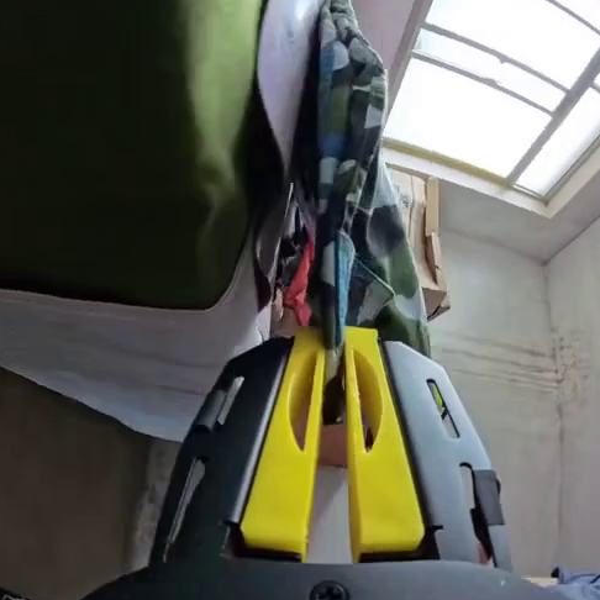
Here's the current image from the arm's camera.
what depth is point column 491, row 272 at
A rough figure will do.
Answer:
3.2 m.
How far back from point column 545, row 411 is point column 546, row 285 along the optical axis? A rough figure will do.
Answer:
0.7 m.
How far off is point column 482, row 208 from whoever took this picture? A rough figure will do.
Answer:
3.0 m.
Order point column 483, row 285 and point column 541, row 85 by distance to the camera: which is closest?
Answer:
Point column 541, row 85.
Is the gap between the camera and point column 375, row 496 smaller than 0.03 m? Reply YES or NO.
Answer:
NO.
